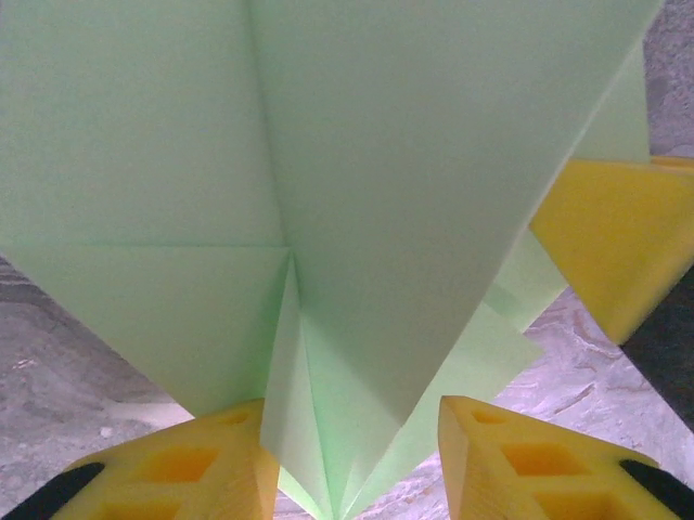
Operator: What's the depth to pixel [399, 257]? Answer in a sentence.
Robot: Pixel [399, 257] sits about 6.7cm away.
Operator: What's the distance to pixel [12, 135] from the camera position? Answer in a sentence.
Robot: Pixel [12, 135] sits about 6.3cm away.
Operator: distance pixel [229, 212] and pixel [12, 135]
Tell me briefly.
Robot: Around 3.4cm, point to point.
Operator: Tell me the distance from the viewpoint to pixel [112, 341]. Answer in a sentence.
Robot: I'd estimate 7.5cm.
